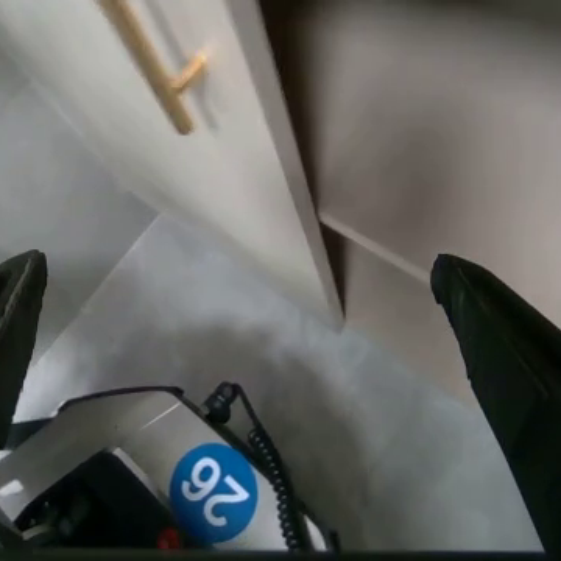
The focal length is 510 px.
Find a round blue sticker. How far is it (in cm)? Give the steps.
Position in the image: (212, 485)
Edges: (170, 493), (256, 493)
Size in pixels = 256 - 170 = 86 px
Real size ≈ 9.9 cm
Depth = focal length · real size / size in pixels = 510 · 9.9 / 86 = 58.7 cm
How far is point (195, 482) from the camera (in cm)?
58.1
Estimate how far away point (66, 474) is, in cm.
61.3
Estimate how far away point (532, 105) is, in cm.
42.3
